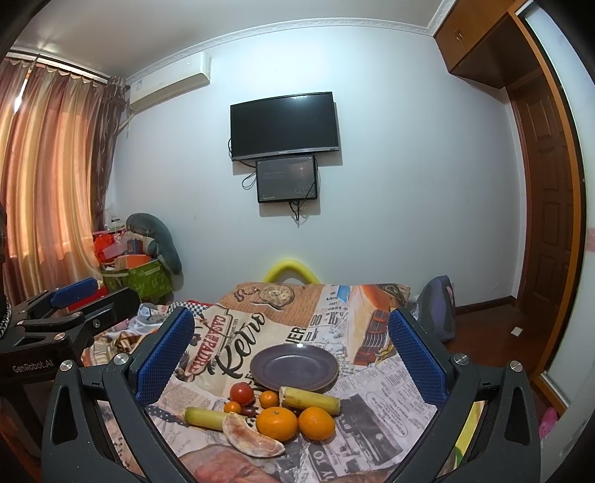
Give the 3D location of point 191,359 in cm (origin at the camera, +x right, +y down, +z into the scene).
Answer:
(-24.2, 27.8, 48.0)

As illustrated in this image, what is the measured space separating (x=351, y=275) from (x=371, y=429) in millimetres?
1324

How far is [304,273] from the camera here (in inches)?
62.10

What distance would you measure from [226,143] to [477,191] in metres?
1.965

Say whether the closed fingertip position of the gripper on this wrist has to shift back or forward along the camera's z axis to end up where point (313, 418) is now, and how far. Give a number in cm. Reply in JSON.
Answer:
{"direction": "forward", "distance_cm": 14.8}

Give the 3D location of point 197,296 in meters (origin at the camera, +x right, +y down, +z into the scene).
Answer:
(-0.764, 0.416, 1.762)

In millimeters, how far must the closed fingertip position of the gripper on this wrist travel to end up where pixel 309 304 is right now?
667

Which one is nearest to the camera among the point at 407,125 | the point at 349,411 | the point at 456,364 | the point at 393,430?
the point at 456,364

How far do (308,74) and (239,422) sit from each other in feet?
6.219

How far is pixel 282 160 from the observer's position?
1.419 metres

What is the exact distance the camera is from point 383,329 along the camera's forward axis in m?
0.582

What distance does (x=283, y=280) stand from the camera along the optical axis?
1.620 meters

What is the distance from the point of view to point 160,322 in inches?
31.64

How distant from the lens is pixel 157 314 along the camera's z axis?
798 millimetres

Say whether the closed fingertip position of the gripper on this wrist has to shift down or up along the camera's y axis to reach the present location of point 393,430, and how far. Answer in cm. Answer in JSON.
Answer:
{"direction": "down", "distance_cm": 27.1}

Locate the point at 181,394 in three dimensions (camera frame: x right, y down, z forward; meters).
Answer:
(-0.222, 0.303, 0.360)

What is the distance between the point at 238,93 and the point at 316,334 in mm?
1711

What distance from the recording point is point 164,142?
1.590 m

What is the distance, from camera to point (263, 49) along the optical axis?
1345mm

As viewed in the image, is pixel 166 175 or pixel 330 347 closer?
pixel 330 347

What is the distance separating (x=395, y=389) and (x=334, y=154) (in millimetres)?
1413

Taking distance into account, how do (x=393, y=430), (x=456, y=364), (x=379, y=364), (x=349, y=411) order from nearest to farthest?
(x=456, y=364) < (x=393, y=430) < (x=349, y=411) < (x=379, y=364)

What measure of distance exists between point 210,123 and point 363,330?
5.616 feet

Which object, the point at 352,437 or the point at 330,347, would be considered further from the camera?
the point at 330,347

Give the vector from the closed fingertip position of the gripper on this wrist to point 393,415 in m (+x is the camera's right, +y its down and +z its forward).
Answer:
(0.182, 0.265, 0.167)

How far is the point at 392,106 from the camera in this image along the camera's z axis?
1312mm

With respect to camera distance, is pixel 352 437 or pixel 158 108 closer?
pixel 352 437
